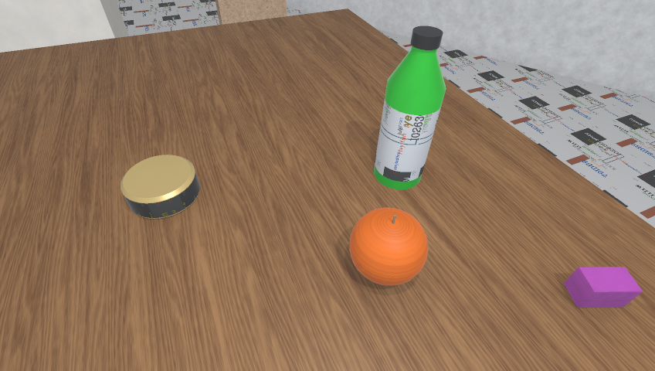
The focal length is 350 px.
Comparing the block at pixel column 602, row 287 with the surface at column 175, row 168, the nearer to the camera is the block at pixel column 602, row 287.
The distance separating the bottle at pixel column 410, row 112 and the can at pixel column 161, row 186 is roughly 30 cm.
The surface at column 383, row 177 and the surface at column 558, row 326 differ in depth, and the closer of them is the surface at column 558, row 326.
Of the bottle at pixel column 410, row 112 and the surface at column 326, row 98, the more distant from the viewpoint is the surface at column 326, row 98.
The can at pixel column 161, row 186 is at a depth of 41 cm.
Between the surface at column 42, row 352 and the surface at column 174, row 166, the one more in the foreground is the surface at column 42, row 352.
